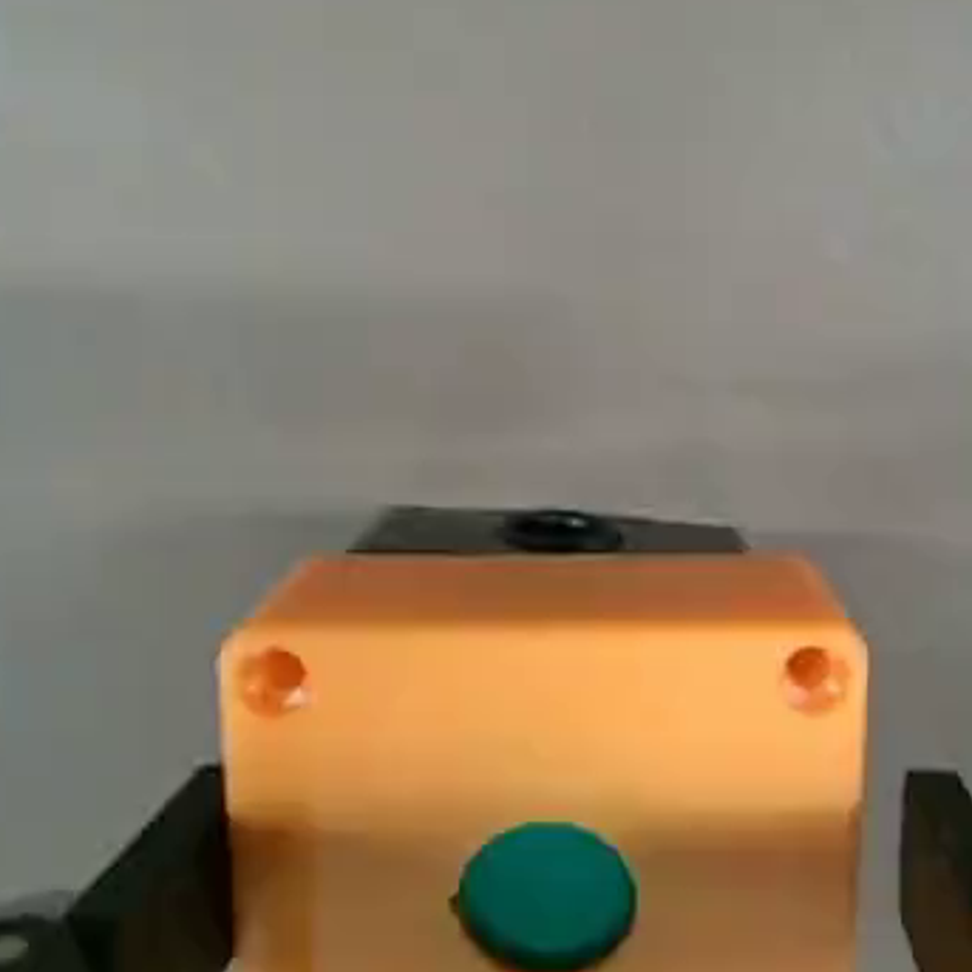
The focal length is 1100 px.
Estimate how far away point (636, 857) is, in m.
0.123
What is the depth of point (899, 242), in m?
0.204
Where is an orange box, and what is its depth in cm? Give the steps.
Pixel: (423, 704)
Edges: (233, 824), (857, 824)
Size in pixels = 857 − 233 = 624 px
Real size ≈ 7.0 cm
Distance = focal length × real size / size in pixels = 1100 × 7.0 / 624 = 12.3 cm
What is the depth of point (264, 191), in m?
0.199
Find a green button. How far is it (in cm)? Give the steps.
Pixel: (548, 888)
Edges: (457, 898), (636, 898)
Size in pixels = 636 − 457 = 179 px
Real size ≈ 2.0 cm
Distance = focal length × real size / size in pixels = 1100 × 2.0 / 179 = 12.3 cm
